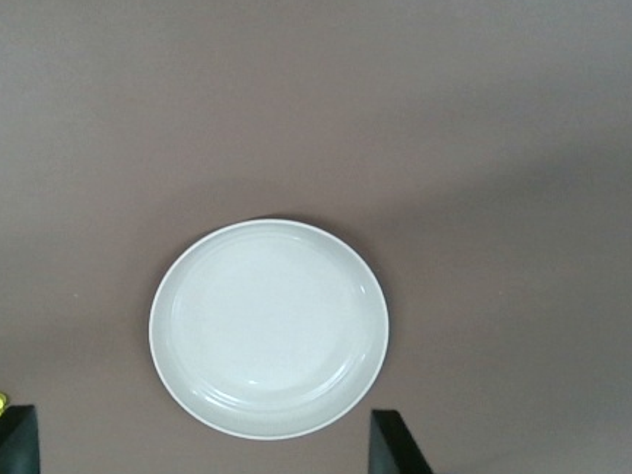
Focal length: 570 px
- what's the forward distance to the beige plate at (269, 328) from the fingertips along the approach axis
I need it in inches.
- 12.5in more.
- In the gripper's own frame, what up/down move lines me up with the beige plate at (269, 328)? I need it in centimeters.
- It's 7.5cm down in the gripper's frame.
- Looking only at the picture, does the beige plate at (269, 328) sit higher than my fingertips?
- Yes.
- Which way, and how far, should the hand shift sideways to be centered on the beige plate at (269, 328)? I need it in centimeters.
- Best guess: 3.4cm to the right.
